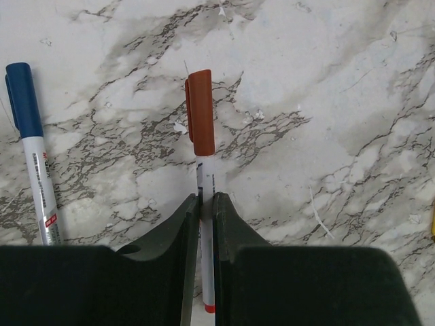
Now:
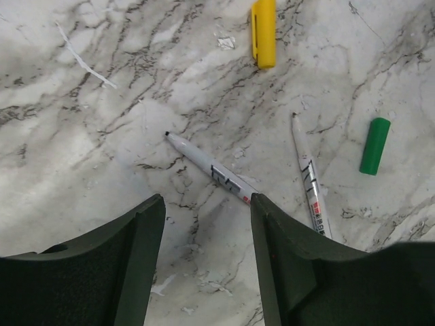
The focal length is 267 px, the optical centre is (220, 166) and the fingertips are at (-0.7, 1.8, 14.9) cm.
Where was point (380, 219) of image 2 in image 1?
out of view
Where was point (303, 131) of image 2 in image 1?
out of view
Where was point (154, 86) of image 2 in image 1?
[359, 242]
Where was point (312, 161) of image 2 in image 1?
out of view
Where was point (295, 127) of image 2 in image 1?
out of view
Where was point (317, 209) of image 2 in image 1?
out of view
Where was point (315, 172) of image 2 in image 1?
out of view
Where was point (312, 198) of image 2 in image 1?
out of view
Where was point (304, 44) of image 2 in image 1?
out of view
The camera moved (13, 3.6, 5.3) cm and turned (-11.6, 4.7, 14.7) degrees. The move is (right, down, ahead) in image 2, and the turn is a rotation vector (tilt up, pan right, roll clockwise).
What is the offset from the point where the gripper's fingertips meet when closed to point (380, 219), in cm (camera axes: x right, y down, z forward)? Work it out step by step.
Match in image 1: out of view, so can't triangulate
Depth ≈ 21.3 cm
Right of the camera ≈ 13.0 cm
Down from the camera ≈ 4.3 cm
From the fingertips = (right, down, depth) − fingertips = (13.0, 4.3, 21.3) − (-0.7, 1.8, 14.9) = (13.7, 2.5, 6.4) cm
Between the fingers? no
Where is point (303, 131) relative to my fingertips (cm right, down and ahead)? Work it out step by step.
Match in image 1: out of view, so can't triangulate
Depth ≈ 17.7 cm
Right of the camera = (x − centre x) × depth / focal length = (303 − 220) × 17.7 / 267 = 5.5 cm
Down from the camera = (y − centre y) × depth / focal length = (131 − 166) × 17.7 / 267 = -2.3 cm
From the fingertips = (right, down, depth) − fingertips = (5.5, -2.3, 17.7) − (-0.7, 1.8, 14.9) = (6.2, -4.1, 2.8) cm
Between the fingers? no
